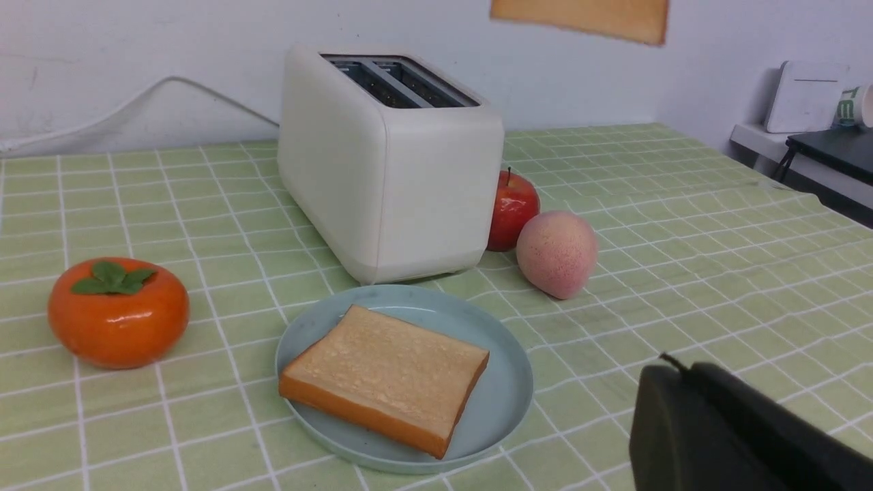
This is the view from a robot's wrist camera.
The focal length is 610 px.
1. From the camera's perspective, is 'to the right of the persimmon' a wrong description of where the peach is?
no
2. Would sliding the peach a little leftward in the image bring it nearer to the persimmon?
yes
